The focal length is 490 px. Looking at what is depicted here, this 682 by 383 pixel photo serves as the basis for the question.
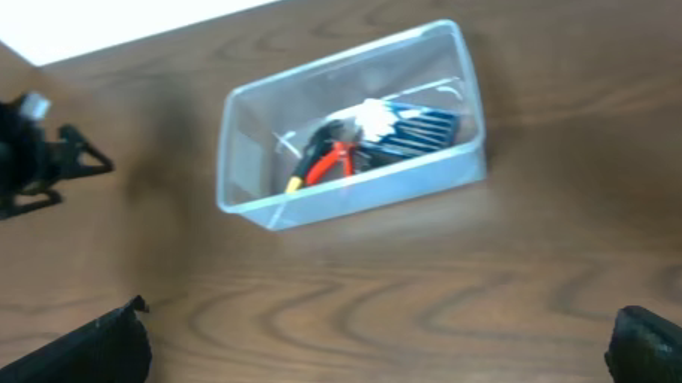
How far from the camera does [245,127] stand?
65.9 centimetres

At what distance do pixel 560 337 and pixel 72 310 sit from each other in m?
0.667

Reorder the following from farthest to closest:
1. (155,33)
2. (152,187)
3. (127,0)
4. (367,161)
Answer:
1. (155,33)
2. (127,0)
3. (152,187)
4. (367,161)

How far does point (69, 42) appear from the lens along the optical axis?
1.029 m

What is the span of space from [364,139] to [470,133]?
0.455 ft

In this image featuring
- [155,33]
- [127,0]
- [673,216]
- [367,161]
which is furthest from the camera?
[155,33]

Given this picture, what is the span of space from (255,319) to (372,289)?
153 millimetres

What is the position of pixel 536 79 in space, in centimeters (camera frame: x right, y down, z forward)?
(24.6, -14.0, 58.5)

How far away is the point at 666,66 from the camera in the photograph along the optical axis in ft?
1.713

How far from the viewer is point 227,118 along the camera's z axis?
630mm

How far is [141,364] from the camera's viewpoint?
0.101 metres

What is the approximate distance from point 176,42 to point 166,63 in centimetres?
5.0

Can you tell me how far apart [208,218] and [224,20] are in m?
0.412

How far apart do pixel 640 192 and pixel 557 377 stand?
0.206 metres

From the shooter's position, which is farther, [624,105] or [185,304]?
[185,304]

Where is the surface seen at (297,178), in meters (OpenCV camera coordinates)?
(-0.056, -0.018, 0.646)

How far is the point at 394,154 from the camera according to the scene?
24.05 inches

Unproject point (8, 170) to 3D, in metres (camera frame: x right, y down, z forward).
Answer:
(-0.358, -0.023, 0.545)

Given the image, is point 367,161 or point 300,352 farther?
point 367,161

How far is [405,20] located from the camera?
2.366ft

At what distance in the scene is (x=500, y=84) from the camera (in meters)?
0.604

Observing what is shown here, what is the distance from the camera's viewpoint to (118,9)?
3.040ft

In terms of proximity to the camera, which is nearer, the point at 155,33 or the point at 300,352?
the point at 300,352
